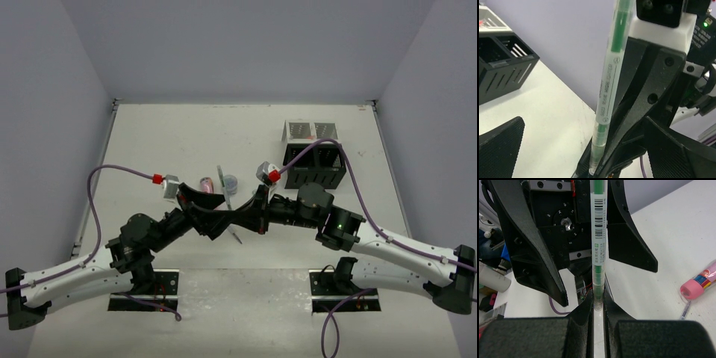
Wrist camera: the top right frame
Query: How far are the pincers' tips from the black container at column 486, row 68?
Result: Measured from the fingertips, the black container at column 486, row 68 is 331 millimetres away.
